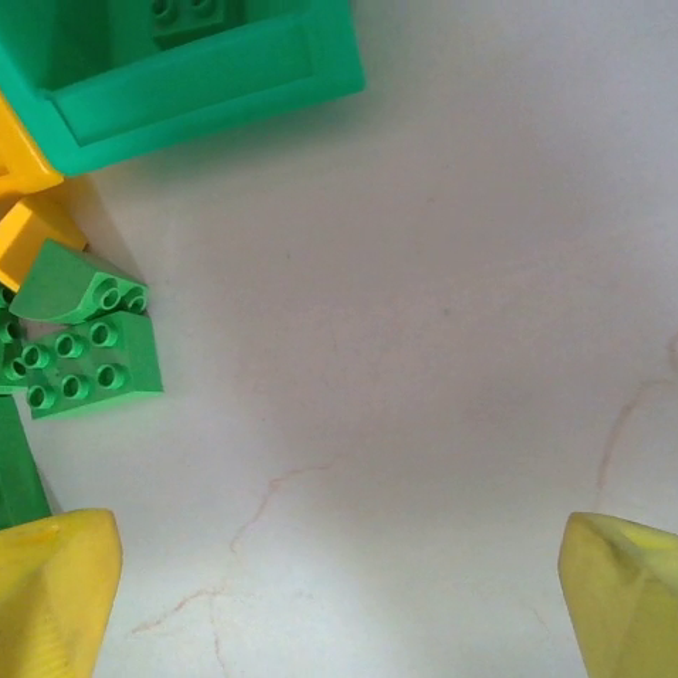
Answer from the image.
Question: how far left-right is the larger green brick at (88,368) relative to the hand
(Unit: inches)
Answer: left: 3.7

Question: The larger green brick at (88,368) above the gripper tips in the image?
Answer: yes

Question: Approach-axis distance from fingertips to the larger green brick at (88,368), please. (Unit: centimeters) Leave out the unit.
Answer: 11.2

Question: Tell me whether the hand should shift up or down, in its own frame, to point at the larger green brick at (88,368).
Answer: down

